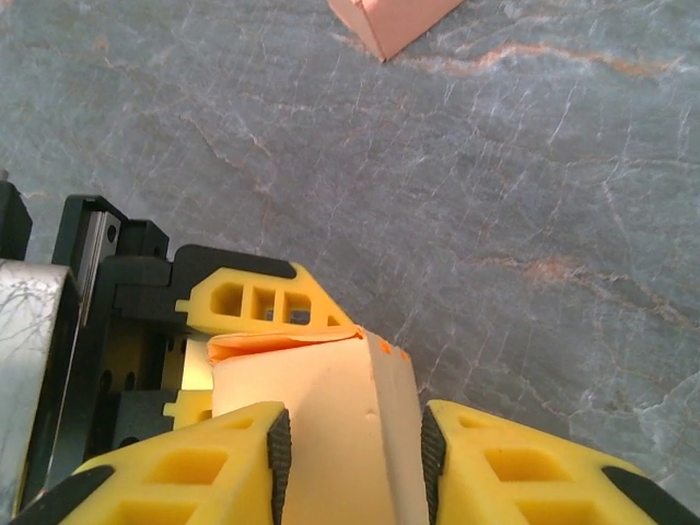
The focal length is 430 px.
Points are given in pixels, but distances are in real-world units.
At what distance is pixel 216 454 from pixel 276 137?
0.702 feet

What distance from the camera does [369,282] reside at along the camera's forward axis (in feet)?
0.69

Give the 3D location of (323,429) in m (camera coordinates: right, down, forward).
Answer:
(-0.008, 0.043, 0.107)

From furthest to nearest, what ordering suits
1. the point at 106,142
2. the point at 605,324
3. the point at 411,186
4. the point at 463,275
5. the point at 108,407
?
the point at 106,142
the point at 411,186
the point at 463,275
the point at 605,324
the point at 108,407

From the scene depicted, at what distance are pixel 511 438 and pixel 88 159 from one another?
349 mm

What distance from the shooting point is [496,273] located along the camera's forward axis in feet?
0.62

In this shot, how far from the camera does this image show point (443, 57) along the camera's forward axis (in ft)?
0.74

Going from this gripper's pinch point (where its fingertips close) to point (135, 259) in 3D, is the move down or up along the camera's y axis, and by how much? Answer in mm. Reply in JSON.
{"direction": "up", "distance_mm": 35}

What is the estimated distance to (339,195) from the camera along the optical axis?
0.23 metres

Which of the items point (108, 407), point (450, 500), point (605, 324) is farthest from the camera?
point (605, 324)

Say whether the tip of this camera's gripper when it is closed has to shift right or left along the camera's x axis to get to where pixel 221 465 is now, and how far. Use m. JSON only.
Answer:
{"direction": "left", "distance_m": 0.022}

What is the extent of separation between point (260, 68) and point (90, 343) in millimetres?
212

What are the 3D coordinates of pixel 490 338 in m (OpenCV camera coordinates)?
(0.059, 0.034, 0.184)

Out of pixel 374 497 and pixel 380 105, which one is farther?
pixel 380 105

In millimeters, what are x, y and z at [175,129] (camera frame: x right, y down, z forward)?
(-122, -88, 289)

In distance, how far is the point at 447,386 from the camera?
0.607 feet

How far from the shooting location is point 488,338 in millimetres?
184

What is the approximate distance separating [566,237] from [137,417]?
0.17m

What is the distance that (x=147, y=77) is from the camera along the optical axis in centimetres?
31.5

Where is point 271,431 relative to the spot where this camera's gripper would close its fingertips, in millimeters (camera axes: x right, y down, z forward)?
(-15, -4, -16)

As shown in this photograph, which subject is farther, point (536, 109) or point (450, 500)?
point (536, 109)

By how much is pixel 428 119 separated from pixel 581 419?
6.05 inches

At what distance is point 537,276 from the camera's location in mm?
183

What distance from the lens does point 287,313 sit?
0.478 feet

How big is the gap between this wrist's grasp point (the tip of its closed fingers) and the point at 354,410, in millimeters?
13

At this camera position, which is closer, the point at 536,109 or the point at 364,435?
the point at 364,435
